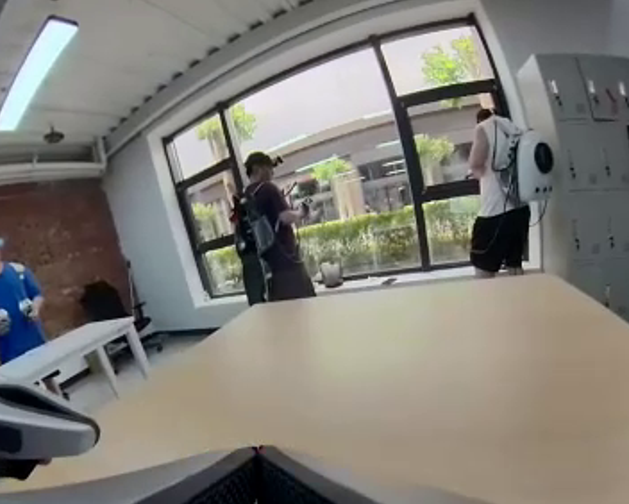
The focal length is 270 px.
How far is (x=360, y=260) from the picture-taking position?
261.7 cm

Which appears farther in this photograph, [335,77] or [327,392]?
[335,77]

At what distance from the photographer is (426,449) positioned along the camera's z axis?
0.723 feet

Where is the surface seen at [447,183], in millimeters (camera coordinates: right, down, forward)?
(1092, -589, 2207)

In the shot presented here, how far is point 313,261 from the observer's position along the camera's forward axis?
9.037ft

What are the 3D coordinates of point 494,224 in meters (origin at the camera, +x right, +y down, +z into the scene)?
(1.102, -0.208, 1.583)

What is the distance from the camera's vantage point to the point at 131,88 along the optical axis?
7.060ft

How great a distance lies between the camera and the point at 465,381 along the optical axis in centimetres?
31.8

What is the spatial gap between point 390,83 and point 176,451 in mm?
2690

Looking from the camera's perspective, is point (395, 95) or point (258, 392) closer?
point (258, 392)

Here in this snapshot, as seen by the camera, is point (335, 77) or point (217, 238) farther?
point (217, 238)

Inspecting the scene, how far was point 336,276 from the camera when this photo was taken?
2431 mm

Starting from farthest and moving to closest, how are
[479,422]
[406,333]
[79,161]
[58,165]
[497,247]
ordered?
[79,161] > [58,165] > [497,247] > [406,333] > [479,422]

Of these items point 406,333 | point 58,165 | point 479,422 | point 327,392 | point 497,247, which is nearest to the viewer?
point 479,422

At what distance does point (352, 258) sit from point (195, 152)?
2069 mm

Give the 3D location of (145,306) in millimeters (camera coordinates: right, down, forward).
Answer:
(-2294, 667, 3153)

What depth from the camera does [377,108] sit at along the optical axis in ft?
7.633

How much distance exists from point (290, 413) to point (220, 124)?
9.909 ft

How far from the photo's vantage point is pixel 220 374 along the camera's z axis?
459mm

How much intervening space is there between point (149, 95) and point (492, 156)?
9.937 ft

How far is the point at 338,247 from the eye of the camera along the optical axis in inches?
104.56

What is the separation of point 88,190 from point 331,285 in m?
3.204

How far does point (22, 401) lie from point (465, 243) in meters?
2.655
